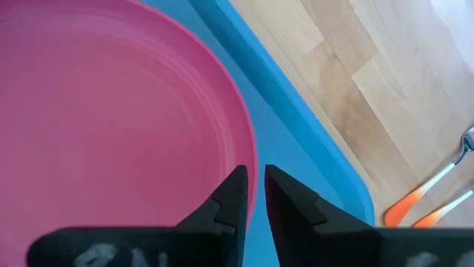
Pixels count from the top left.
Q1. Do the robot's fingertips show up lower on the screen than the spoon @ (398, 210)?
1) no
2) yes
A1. 1

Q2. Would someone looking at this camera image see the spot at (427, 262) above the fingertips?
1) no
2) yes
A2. 1

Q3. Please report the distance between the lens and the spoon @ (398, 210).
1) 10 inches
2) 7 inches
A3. 1

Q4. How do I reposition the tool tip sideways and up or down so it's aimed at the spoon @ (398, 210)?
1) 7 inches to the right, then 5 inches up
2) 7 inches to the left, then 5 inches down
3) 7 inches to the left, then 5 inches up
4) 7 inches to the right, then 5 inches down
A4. 4

